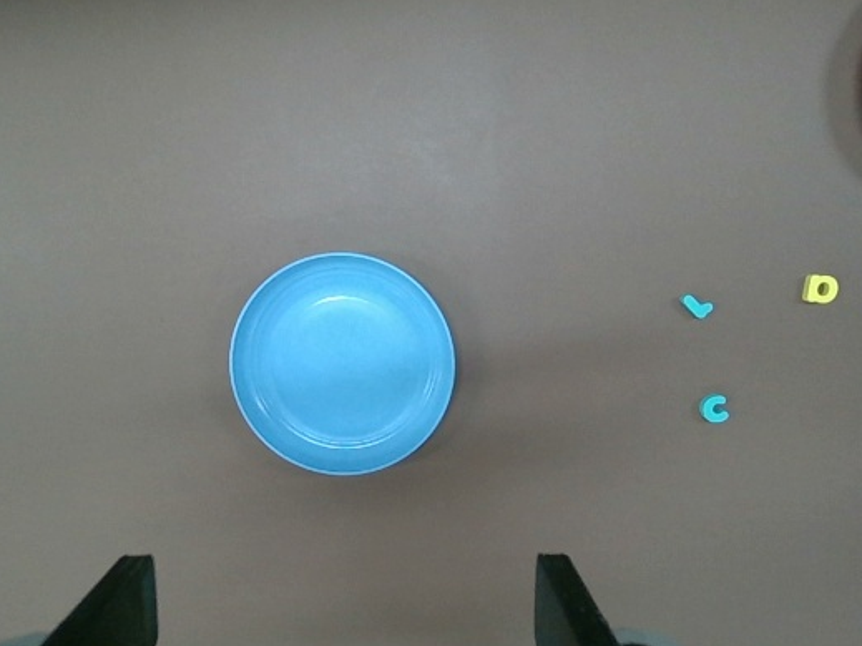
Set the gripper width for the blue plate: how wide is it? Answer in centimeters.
roughly 19.9 cm
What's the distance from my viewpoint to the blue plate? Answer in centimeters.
That's 58.0 cm.
